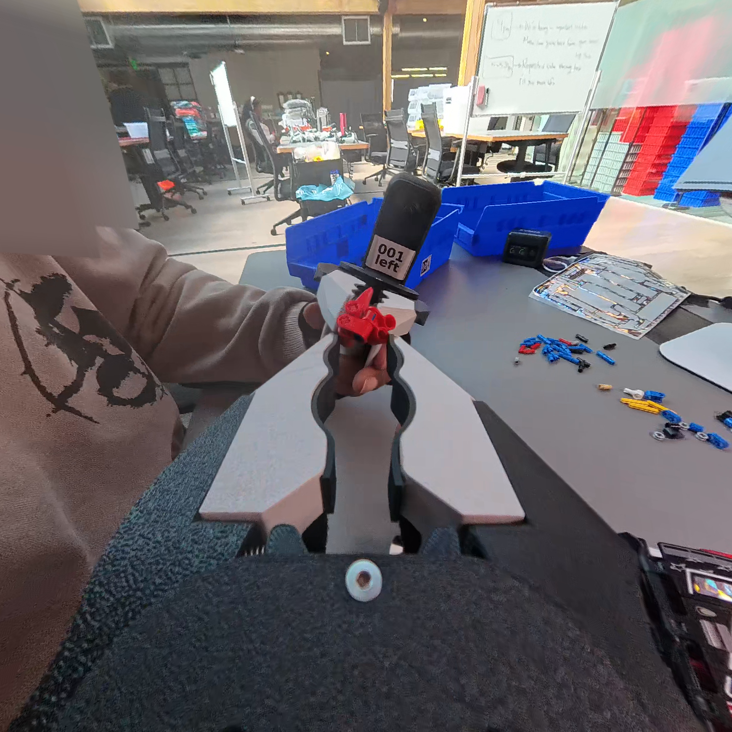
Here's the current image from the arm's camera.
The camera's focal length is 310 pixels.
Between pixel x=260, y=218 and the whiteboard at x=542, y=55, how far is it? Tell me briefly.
Straight line: 298 cm.
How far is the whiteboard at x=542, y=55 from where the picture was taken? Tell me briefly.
225 cm or so.
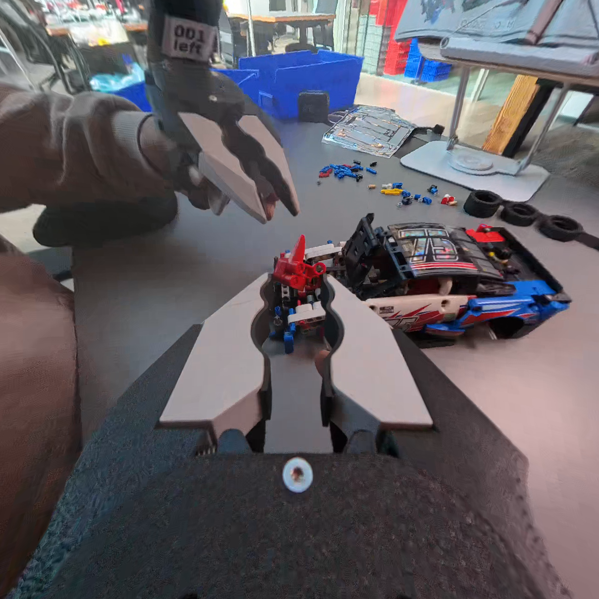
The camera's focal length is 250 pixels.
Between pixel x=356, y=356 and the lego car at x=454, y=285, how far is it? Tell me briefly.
Straight line: 18 cm.
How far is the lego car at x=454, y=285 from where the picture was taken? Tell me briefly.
22 cm or so.
